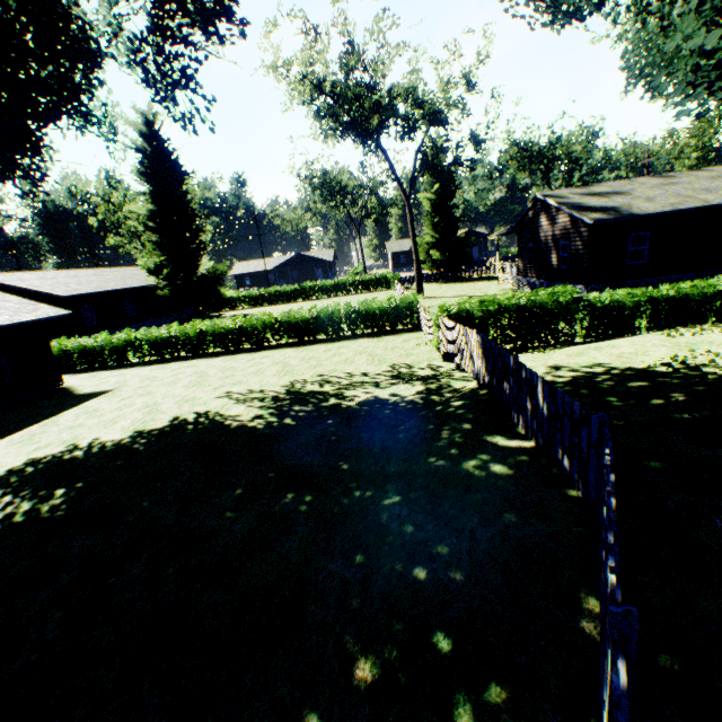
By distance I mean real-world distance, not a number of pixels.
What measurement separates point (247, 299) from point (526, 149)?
160ft

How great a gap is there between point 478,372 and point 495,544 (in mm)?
5078

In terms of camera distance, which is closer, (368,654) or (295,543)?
(368,654)

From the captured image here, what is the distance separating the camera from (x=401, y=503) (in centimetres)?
509

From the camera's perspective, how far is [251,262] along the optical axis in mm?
78000

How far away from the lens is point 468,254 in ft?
144

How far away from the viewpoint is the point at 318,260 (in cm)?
6844

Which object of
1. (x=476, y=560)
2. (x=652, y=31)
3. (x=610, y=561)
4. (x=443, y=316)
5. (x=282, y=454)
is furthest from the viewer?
(x=652, y=31)

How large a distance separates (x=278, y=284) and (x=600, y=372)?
72.5 meters

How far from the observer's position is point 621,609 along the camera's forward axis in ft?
6.35

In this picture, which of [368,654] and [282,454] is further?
[282,454]

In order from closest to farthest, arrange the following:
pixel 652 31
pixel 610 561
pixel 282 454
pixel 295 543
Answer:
pixel 610 561
pixel 295 543
pixel 282 454
pixel 652 31

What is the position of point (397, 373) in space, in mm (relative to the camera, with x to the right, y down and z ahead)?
(1356, 480, 13352)

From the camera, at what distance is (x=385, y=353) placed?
53.5 feet

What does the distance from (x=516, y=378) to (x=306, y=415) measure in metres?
6.43

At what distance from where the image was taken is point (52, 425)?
13.0 metres

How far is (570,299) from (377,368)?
740cm

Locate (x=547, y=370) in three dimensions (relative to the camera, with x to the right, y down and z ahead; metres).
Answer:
(4.58, 0.24, 8.86)

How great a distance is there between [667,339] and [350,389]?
8986 millimetres

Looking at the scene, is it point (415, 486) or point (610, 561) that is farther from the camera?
point (415, 486)

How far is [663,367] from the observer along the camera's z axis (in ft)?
24.4

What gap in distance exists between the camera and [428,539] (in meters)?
4.36

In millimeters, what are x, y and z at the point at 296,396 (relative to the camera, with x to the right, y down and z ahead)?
(-2245, 1230, 12492)
